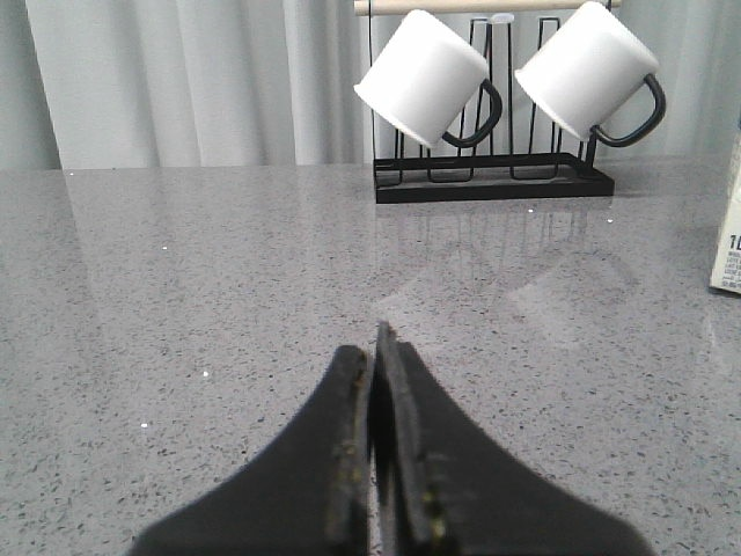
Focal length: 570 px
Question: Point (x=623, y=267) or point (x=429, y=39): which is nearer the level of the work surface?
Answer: Point (x=623, y=267)

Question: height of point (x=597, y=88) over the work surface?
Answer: 10.4 cm

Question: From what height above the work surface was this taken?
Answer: 16.4 cm

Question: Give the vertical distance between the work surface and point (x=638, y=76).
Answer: 11.2 cm

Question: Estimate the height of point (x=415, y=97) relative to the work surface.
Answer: 10.2 cm

